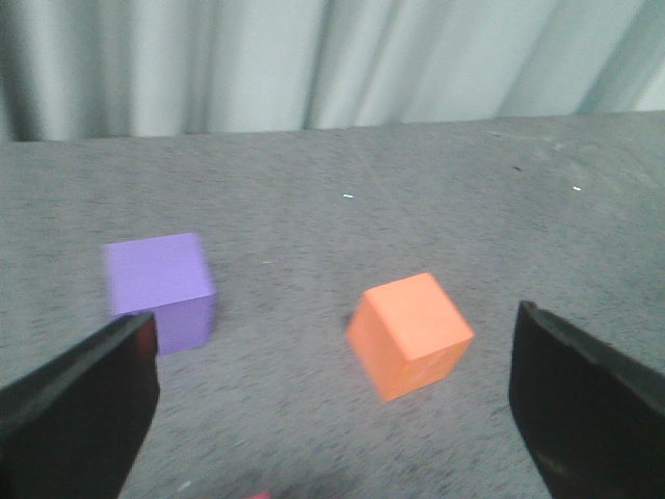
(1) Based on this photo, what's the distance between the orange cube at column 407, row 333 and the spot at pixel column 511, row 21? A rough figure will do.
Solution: Straight line: 46 cm.
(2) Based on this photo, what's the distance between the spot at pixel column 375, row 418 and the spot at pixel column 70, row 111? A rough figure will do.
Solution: Straight line: 41 cm.
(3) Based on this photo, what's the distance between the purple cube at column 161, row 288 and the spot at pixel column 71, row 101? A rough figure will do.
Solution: Straight line: 28 cm.
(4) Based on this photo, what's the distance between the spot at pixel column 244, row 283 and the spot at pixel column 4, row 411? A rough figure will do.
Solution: Straight line: 37 cm.
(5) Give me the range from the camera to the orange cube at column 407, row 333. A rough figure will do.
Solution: Its depth is about 35 cm.
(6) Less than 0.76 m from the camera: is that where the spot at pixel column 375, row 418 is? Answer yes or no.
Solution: Yes
